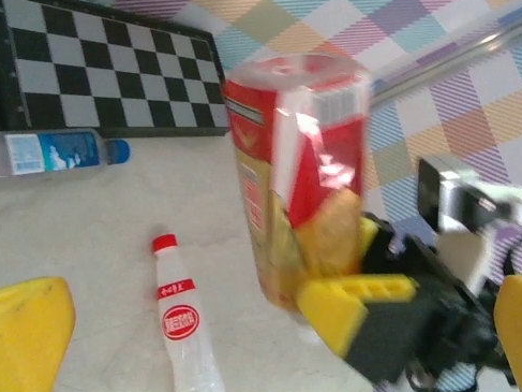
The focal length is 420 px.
Would a 0.53 meters advance of the TCP along its approach vector fall short of the blue-labelled bottle at (x=50, y=151)? (Y/N) N
Relative to my gripper, is the blue-labelled bottle at (x=50, y=151) on the left or the right? Tell me briefly. Confirmed: left.
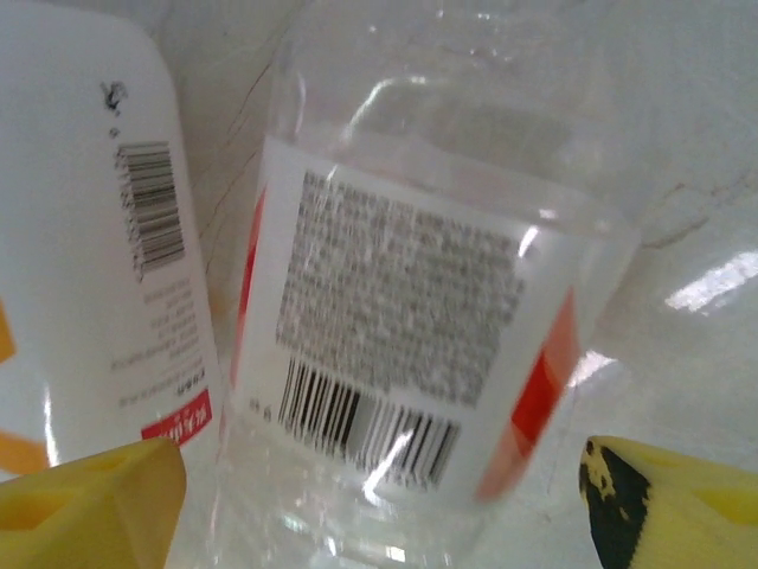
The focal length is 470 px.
Would a 0.051 meters advance of the TCP along its approach vector fall short of the white bottle at (x=108, y=237)? (Y/N) N
Relative to my gripper, is the white bottle at (x=108, y=237) on the left or the right? Tell me briefly. Confirmed: left.
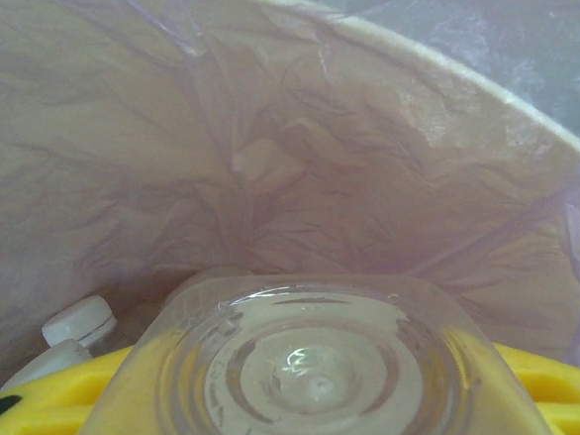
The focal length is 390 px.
Would a 0.02 meters advance of the TCP along its approach vector fall short of the bin at (x=465, y=91)? (Y/N) N
Relative to my gripper, is the bin at (x=465, y=91) on the left or the right? Tell me briefly. Confirmed: right.
